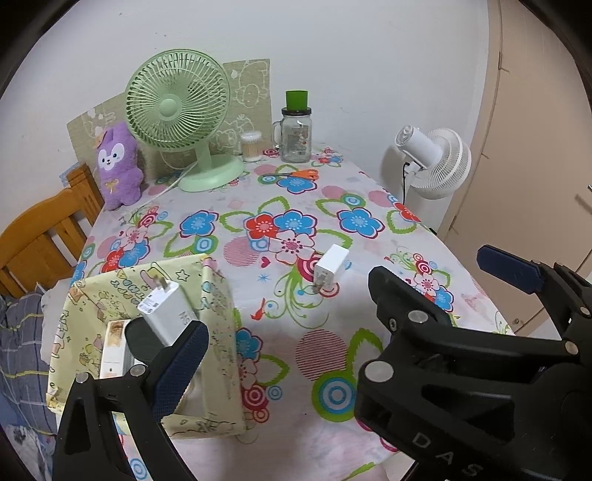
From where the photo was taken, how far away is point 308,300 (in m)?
0.28

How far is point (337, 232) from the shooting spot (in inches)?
14.37

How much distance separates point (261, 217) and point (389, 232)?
225 mm

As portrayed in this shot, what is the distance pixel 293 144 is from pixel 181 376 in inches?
21.39

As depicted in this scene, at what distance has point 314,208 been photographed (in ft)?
1.35

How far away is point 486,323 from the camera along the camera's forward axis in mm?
239

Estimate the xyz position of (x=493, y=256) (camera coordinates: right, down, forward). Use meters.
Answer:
(0.134, -0.002, 0.113)

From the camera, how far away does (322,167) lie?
0.53m

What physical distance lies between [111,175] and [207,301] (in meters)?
0.50

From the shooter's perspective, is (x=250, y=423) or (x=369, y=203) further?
(x=369, y=203)

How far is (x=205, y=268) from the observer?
189 mm

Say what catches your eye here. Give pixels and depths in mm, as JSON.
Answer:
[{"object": "yellow fabric box", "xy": [218, 315], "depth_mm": 182}]

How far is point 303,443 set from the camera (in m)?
0.17

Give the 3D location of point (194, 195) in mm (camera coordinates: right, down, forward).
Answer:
(-234, -140, 458)

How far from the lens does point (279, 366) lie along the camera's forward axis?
0.22 metres

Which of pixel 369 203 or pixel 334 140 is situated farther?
pixel 334 140

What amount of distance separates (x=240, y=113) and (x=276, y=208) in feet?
1.15

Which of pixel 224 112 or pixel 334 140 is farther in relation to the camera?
pixel 334 140
